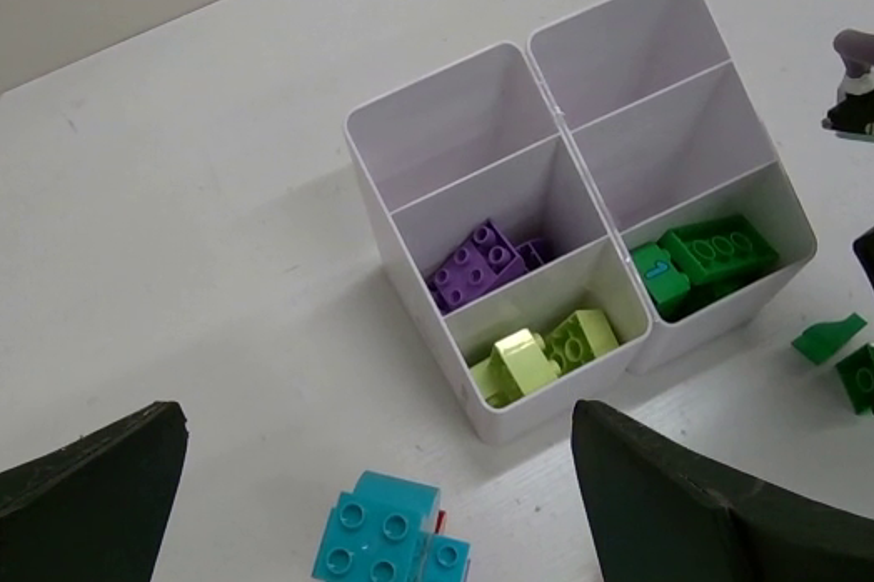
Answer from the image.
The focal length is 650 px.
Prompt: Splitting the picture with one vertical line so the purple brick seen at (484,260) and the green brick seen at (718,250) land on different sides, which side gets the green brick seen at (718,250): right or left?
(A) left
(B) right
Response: (B) right

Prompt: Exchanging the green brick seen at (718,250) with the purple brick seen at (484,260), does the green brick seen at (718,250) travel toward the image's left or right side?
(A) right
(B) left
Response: (B) left

